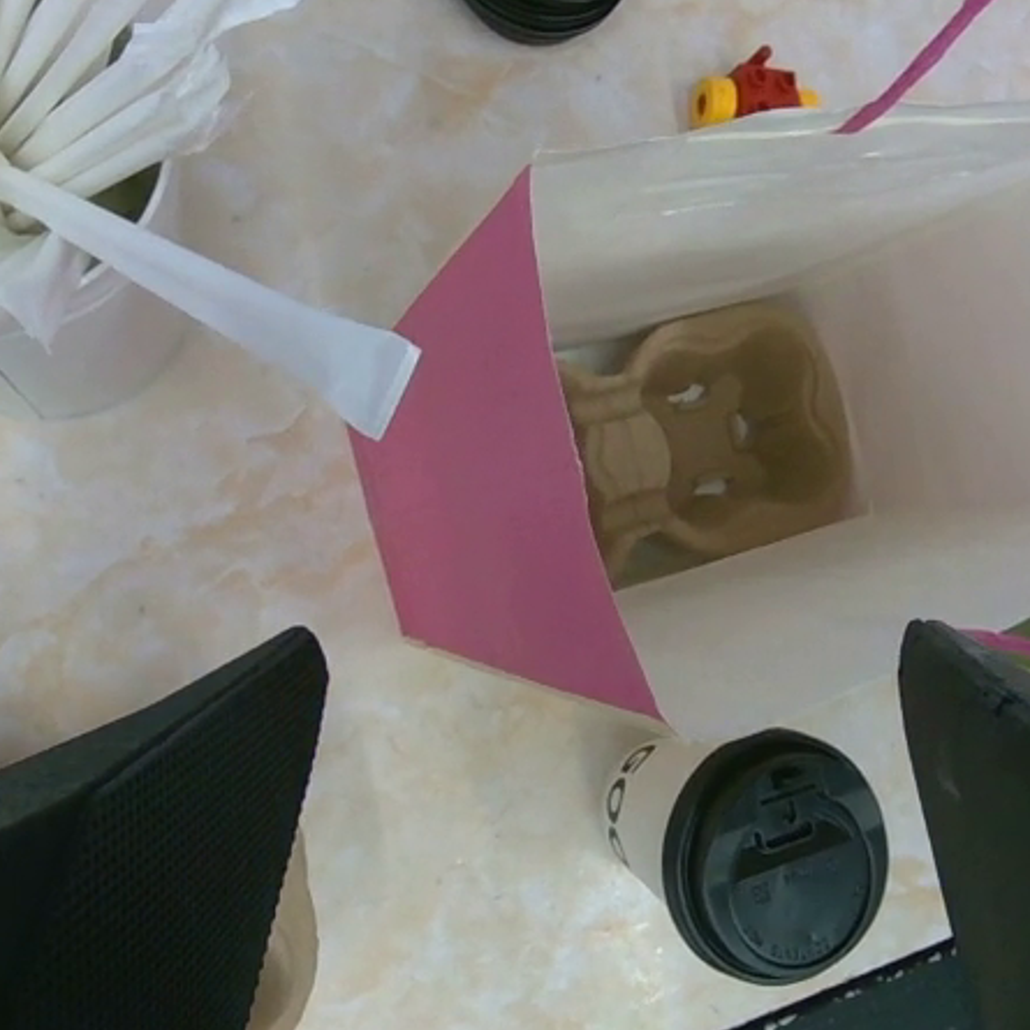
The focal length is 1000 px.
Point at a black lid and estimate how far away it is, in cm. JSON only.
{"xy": [776, 845], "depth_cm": 35.6}
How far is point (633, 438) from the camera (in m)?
0.443
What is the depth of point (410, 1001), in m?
0.417
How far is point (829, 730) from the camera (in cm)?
50.2
